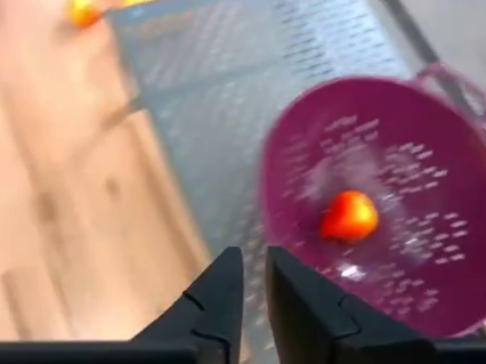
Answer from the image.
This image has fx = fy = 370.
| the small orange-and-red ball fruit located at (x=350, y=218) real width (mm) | 32 |
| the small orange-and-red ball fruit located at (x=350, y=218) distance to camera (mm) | 225 |
